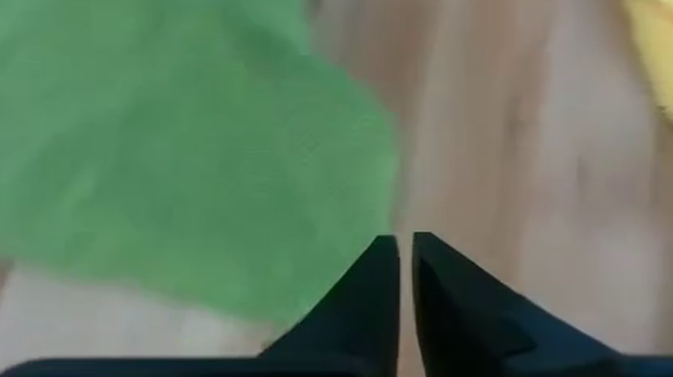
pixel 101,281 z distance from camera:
7.1 inches
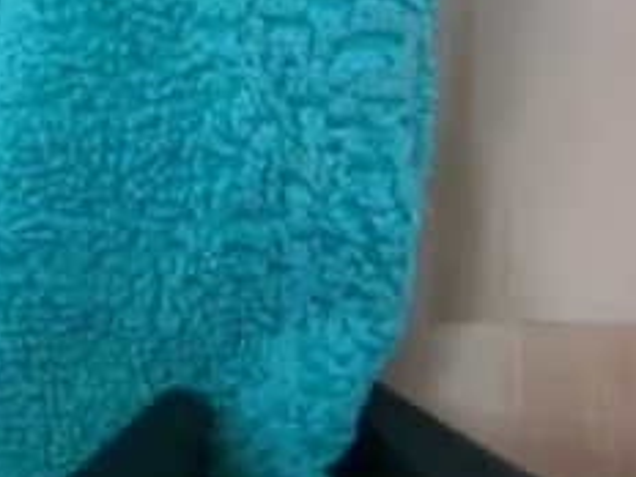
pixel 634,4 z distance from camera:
4.1 inches
